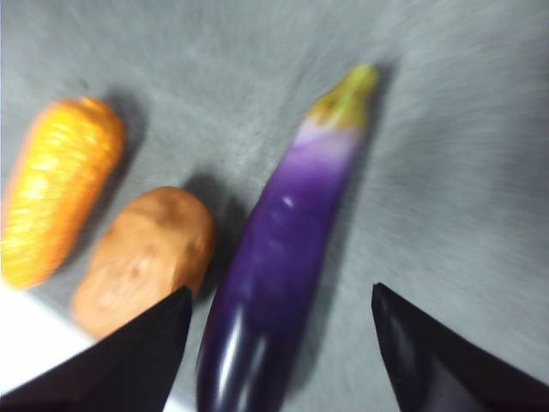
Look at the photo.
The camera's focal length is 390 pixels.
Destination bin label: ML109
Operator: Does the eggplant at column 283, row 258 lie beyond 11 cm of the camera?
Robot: Yep.
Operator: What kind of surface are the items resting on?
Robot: They are resting on a gray surface with some soft, shiny reflections.
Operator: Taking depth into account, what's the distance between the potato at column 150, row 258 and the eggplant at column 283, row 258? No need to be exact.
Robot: 7 cm.
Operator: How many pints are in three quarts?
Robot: 6 pints
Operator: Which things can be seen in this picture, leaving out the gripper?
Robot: An eggplant, a rounded brown item, a bumpy orange-yellow item
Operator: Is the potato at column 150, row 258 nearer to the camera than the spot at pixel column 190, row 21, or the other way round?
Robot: The potato at column 150, row 258.
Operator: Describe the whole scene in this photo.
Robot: A glossy purple eggplant with a yellow-green stem end lies on a gray surface, next to a rounded brown item and a bumpy orange-yellow item. Two dark gripper tips reach in from the bottom edge, and the view is somewhat blurry.
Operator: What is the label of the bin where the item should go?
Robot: ML109
